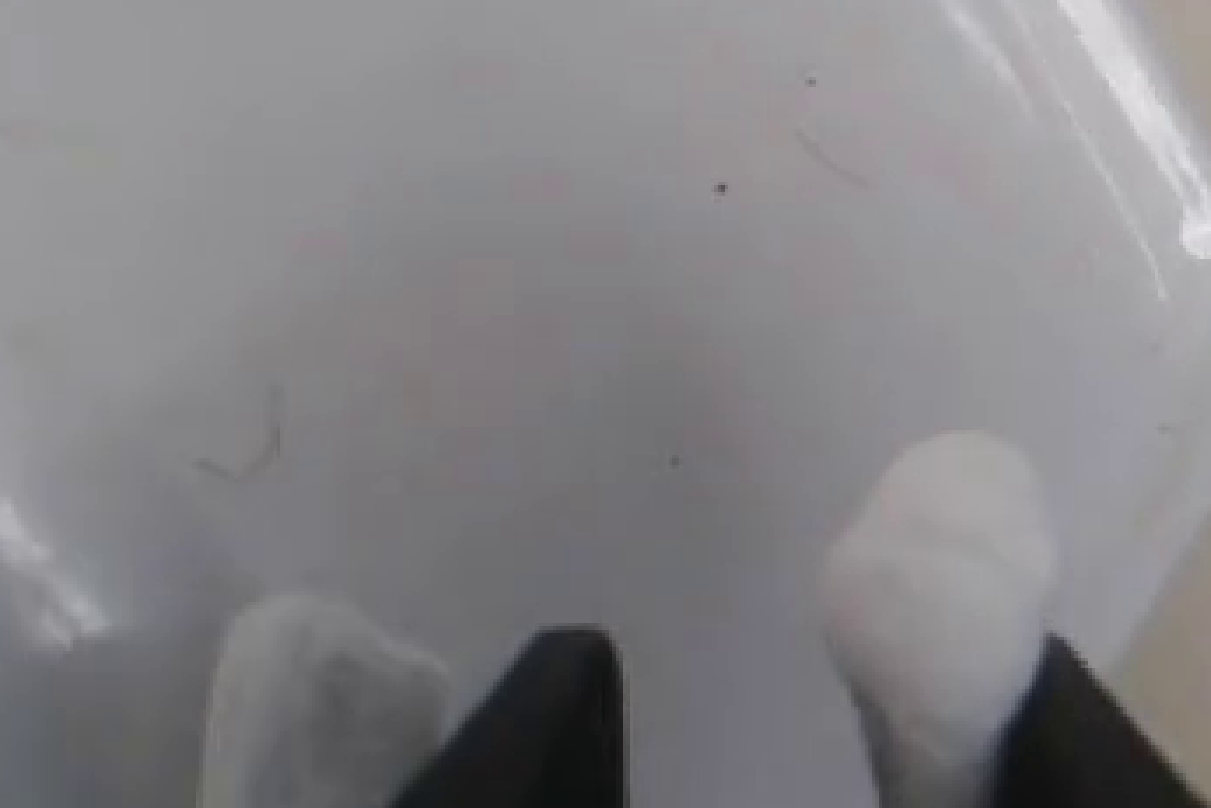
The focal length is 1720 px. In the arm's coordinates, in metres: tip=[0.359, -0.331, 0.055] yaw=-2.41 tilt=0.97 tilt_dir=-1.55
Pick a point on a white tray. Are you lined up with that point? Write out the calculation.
White tray: pixel (400, 71)
Where the gripper would land if lowered straight down: (814, 751)
Error right in the image ≈ -0.002 m
Error up in the image ≈ 0.072 m
Image right, in the arm's axes = (cos(yaw), sin(yaw)) = (cos(-2.41), sin(-2.41)) = (-0.744, -0.668)
Image up, in the arm's axes = (-sin(yaw), cos(yaw)) = (0.668, -0.744)
Move = error right × image right + error up × image up = -0.002 × (-0.744, -0.668) + 0.072 × (0.668, -0.744) = (0.050, -0.052) m
Goal = tip + move = (0.359, -0.331) + (0.050, -0.052) = (0.409, -0.383) m
Length of the move = √(0.050² + (-0.052)²) = 0.072 m
Lined up (within 0.02 m)? 0.072 ≥ 0.02, so no
